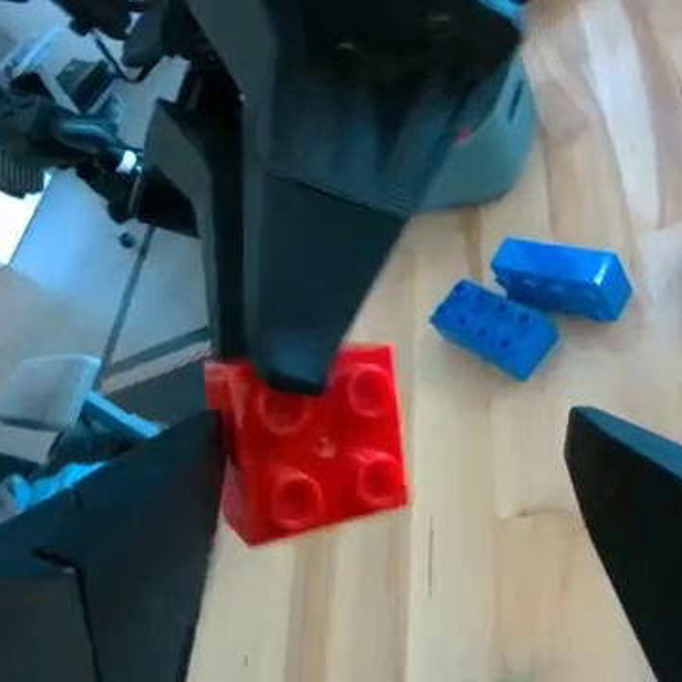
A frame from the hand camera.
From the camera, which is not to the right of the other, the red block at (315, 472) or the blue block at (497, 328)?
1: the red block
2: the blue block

1

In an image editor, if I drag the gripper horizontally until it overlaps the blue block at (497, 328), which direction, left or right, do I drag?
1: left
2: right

2

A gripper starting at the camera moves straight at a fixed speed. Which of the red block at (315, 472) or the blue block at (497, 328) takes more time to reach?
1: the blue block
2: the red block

1

